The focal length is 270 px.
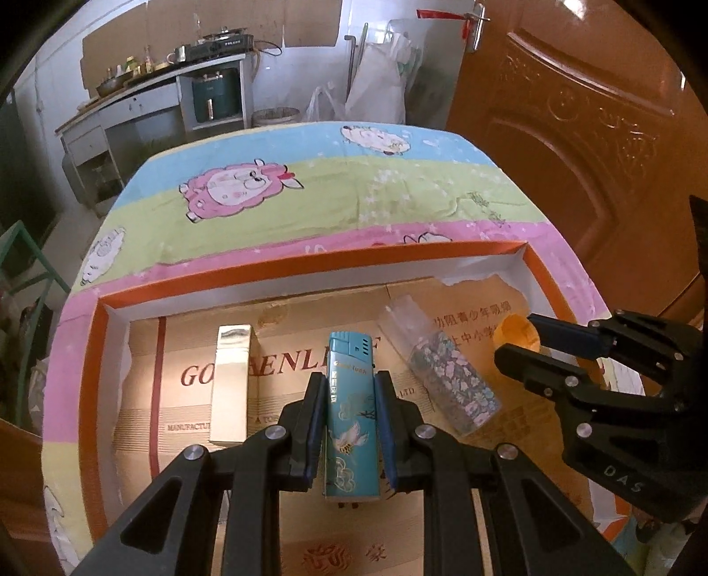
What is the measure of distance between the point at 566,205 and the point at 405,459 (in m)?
0.626

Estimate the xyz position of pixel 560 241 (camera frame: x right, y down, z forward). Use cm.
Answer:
(24.7, -8.1, 24.5)

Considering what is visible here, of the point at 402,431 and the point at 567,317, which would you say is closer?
the point at 402,431

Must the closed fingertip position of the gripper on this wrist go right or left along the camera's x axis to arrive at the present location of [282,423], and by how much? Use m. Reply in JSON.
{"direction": "left", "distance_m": 0.024}

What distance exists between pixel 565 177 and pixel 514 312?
49.9 centimetres

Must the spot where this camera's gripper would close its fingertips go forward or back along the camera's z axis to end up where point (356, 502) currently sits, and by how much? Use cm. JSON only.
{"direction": "back", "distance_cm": 2.9}

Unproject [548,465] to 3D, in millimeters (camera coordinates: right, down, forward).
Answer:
(119, 95, 112)

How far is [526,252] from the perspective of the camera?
17.2 centimetres

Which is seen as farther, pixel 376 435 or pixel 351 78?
pixel 351 78

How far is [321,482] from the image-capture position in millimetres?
105

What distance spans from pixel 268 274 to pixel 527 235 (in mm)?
255

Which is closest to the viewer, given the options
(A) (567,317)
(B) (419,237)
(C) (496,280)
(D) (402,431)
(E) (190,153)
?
(D) (402,431)

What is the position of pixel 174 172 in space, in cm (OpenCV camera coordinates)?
(-22.1, -17.0, 25.3)

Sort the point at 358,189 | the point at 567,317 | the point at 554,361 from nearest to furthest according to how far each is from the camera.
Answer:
1. the point at 554,361
2. the point at 567,317
3. the point at 358,189

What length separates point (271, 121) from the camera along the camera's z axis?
1.210 meters

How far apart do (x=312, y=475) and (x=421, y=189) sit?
263 mm

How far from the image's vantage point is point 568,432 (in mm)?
74

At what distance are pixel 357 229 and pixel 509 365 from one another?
144mm

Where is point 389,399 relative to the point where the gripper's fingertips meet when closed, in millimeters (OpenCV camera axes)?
(14, -1, -32)

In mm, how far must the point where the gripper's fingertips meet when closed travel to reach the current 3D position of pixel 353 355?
13

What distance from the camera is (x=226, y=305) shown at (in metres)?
0.151

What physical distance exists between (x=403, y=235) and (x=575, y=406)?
0.555ft

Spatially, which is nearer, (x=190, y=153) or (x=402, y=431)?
(x=402, y=431)

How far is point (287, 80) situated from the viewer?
1194mm

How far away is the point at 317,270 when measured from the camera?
149 mm

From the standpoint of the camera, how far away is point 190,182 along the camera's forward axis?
237 millimetres

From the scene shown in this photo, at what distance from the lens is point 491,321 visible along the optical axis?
164 millimetres
